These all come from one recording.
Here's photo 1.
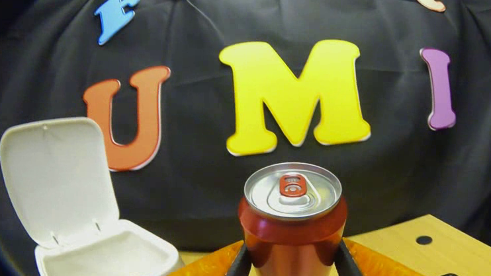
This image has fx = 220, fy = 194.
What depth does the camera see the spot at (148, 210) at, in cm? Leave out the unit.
49.9
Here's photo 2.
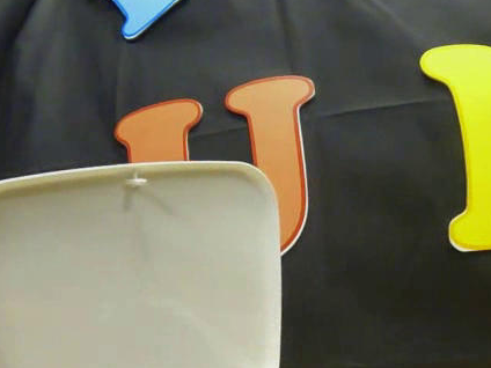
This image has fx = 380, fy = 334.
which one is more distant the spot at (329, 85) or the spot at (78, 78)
spot at (78, 78)
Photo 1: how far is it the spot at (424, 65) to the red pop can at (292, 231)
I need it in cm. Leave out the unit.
66.2
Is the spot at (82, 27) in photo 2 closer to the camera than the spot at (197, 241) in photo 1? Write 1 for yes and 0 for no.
0
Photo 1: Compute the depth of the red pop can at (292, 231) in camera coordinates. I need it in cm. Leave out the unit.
9.1
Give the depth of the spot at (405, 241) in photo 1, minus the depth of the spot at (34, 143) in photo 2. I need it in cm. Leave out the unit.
-20.0
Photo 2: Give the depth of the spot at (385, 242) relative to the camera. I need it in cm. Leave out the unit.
41.7
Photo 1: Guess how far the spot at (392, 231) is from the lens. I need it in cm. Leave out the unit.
44.6
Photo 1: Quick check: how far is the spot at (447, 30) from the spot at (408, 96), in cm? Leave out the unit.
43.3
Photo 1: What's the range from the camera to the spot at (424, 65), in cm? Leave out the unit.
42.4
